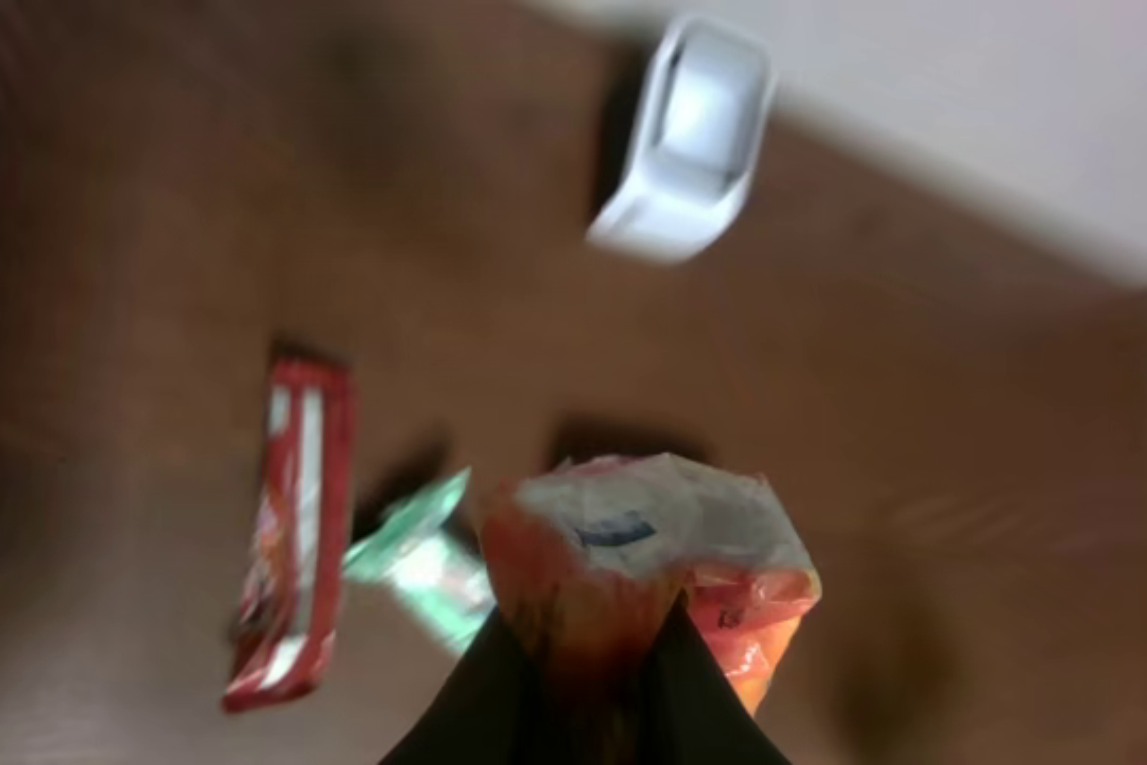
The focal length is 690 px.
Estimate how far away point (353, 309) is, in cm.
40.0
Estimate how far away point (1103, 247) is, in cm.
79.2
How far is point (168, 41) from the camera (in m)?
0.369
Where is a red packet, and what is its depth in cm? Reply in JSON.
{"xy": [292, 593], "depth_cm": 33.8}
